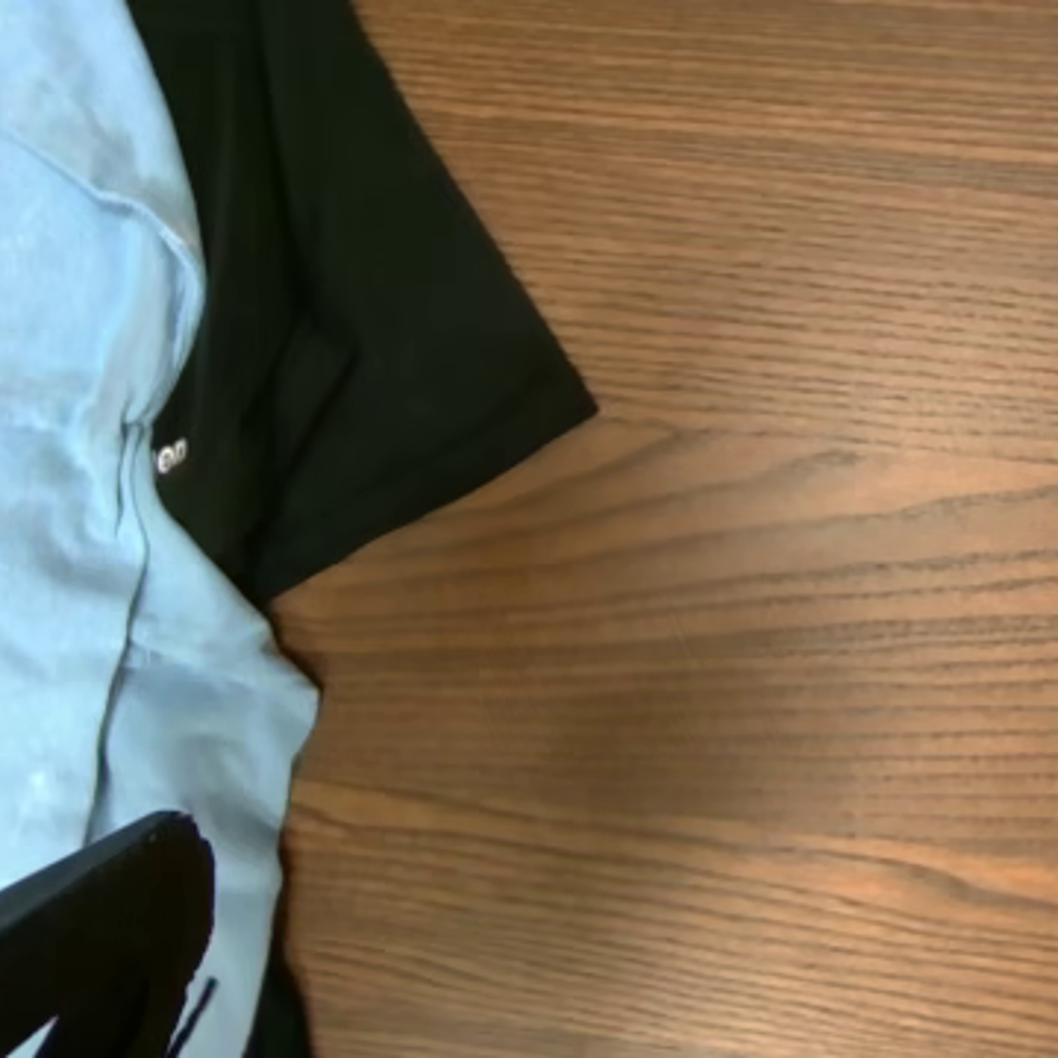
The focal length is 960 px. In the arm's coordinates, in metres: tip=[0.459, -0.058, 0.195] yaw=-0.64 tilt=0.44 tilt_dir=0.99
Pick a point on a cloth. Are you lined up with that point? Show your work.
Cloth: at (16, 674)
Going straight down, the gripper lands at: (684, 632)
Error right in the image ≈ -0.187 m
Error up in the image ≈ -0.010 m
Image right, in the arm's axes = (cos(yaw), sin(yaw)) = (cos(-0.64), sin(-0.64)) = (0.802, -0.597)
Image up, in the arm's axes = (-sin(yaw), cos(yaw)) = (0.597, 0.802)
Move = error right * image right + error up * image up = -0.187 * (0.802, -0.597) + (-0.010) * (0.597, 0.802) = (-0.156, 0.104) m
New position = tip + move = (0.459, -0.058) + (-0.156, 0.104) = (0.303, 0.046) m
Length of the move = sqrt((-0.156)^2 + 0.104^2) = 0.187 m
Lined up (within 0.02 m)? 0.187 >= 0.02, so no
